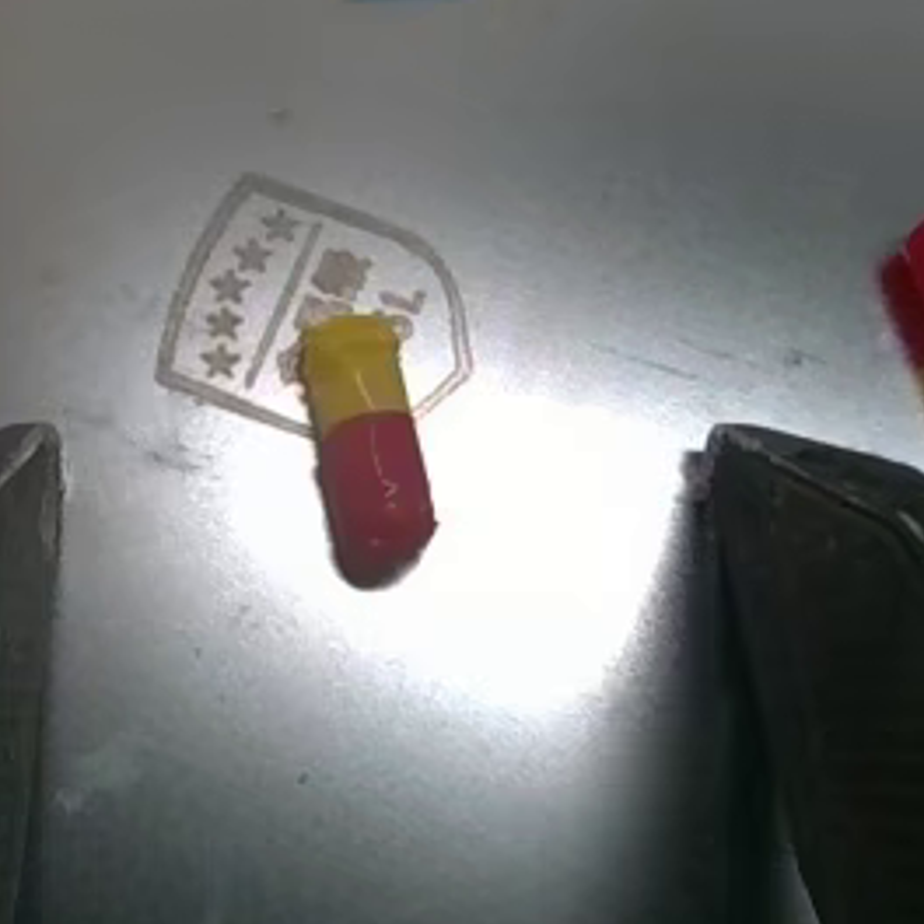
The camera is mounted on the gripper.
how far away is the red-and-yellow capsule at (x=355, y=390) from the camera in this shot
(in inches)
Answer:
Approx. 4.2 inches.
